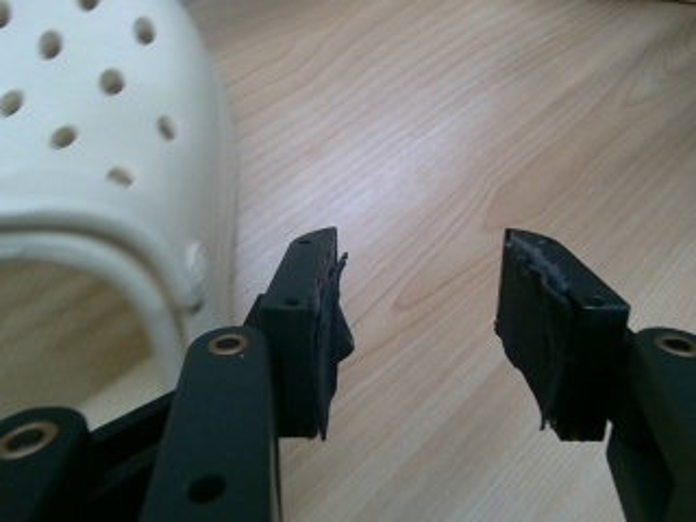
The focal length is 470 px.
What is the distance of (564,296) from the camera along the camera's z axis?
0.077 metres

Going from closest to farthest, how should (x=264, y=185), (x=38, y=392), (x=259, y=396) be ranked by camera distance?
1. (x=259, y=396)
2. (x=38, y=392)
3. (x=264, y=185)

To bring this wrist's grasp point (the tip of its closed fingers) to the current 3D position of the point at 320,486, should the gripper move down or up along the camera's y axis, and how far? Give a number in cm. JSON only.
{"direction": "down", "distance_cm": 7.4}

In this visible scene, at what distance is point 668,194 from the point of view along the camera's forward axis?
9.66 inches

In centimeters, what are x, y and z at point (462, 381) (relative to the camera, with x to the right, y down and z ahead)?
(4.7, 5.0, 19.2)

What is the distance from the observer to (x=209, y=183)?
18.1 cm

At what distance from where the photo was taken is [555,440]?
0.624 ft

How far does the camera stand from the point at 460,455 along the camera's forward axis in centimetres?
18.2

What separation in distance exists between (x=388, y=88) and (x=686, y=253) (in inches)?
6.93

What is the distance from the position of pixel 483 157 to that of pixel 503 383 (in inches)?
4.31

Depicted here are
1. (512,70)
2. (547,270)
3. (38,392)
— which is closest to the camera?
(547,270)

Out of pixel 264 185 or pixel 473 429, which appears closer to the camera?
pixel 473 429

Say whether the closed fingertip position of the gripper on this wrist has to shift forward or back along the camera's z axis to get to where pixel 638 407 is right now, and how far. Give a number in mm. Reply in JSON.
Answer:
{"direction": "back", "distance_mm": 46}

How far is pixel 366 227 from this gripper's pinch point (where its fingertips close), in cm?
9.8

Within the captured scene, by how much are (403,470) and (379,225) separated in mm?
101

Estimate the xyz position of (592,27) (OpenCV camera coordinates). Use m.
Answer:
(0.150, -0.143, 0.279)

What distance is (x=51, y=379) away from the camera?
168mm

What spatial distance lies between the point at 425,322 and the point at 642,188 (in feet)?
0.488

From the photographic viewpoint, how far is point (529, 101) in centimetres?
25.0

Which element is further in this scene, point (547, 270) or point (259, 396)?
point (547, 270)

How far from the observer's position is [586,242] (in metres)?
0.226

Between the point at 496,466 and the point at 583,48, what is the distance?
24.0cm

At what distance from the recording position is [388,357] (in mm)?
190

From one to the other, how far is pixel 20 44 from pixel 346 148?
0.128 m

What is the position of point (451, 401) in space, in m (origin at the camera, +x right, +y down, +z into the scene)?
(0.042, 0.057, 0.188)

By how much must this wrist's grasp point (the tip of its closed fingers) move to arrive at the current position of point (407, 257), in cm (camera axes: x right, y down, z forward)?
(1.0, -0.9, 9.4)
